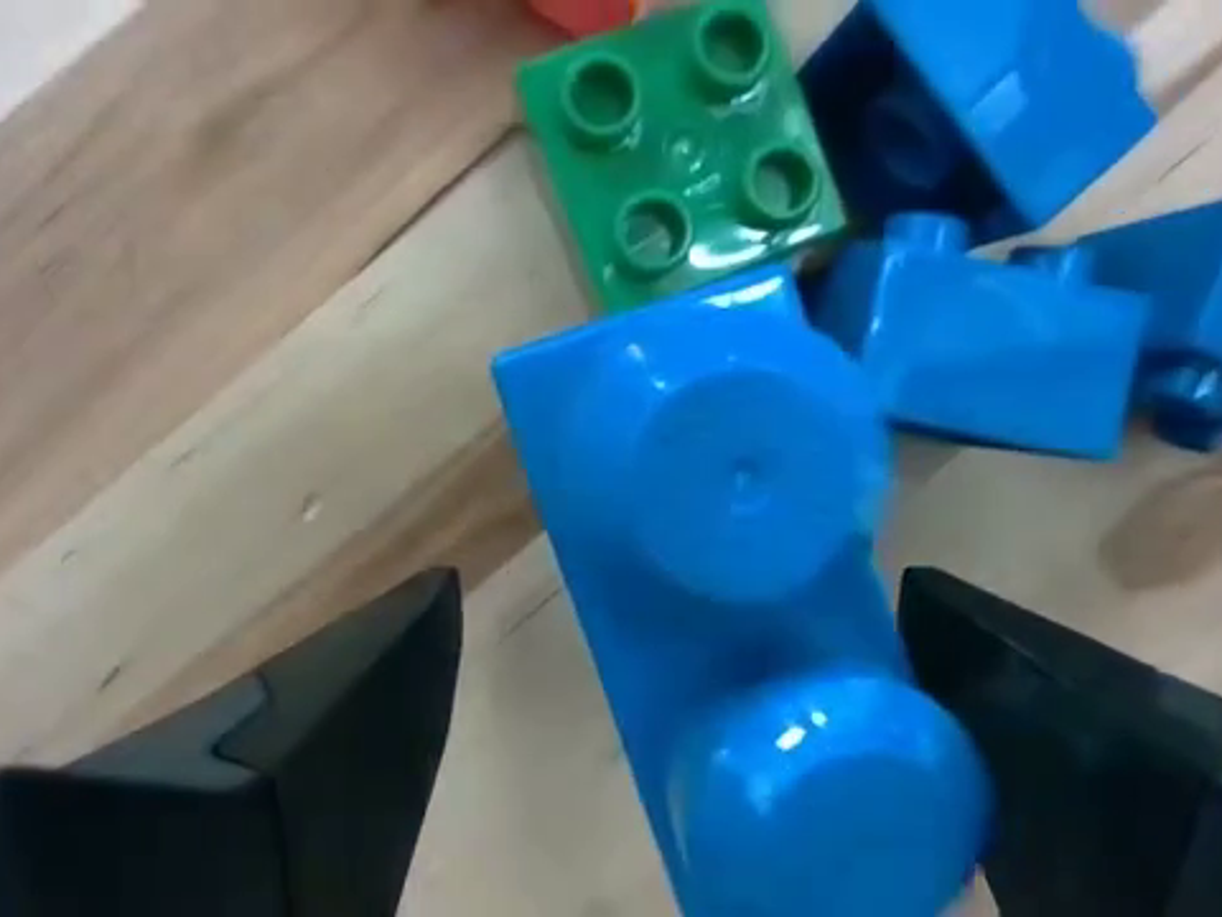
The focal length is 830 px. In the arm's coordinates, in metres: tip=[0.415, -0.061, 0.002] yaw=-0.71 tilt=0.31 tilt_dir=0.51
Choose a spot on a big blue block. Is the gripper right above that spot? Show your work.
Big blue block: pixel (724, 574)
Going straight down, the gripper lands at: (690, 609)
Gap right in the image ≈ -0.005 m, after correcting for the viewing angle (in raw pixels, the point is right of the landing spot)
Gap up in the image ≈ 0.012 m
Image right, in the arm's axes = (cos(yaw), sin(yaw)) = (cos(-0.71), sin(-0.71)) = (0.758, -0.652)
Image up, in the arm's axes = (-sin(yaw), cos(yaw)) = (0.652, 0.758)
Move = gap right × image right + gap up × image up = -0.005 × (0.758, -0.652) + 0.012 × (0.652, 0.758) = (0.004, 0.012) m
Target = tip + move = (0.415, -0.061) + (0.004, 0.012) = (0.419, -0.049) m
Length of the move = √(0.004² + 0.012²) = 0.013 m
Lined up (within 0.02 m)? 0.013 < 0.02, so yes
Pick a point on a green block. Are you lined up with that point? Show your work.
Green block: pixel (678, 138)
Going straight down, the gripper lands at: (690, 609)
Gap right in the image ≈ -0.005 m
Gap up in the image ≈ 0.055 m
Image right, in the arm's axes = (cos(yaw), sin(yaw)) = (cos(-0.71), sin(-0.71)) = (0.758, -0.652)
Image up, in the arm's axes = (-sin(yaw), cos(yaw)) = (0.652, 0.758)
Move = gap right × image right + gap up × image up = -0.005 × (0.758, -0.652) + 0.055 × (0.652, 0.758) = (0.032, 0.045) m
Target = tip + move = (0.415, -0.061) + (0.032, 0.045) = (0.447, -0.016) m
Length of the move = √(0.032² + 0.045²) = 0.055 m
Lined up (within 0.02 m)? 0.055 ≥ 0.02, so no
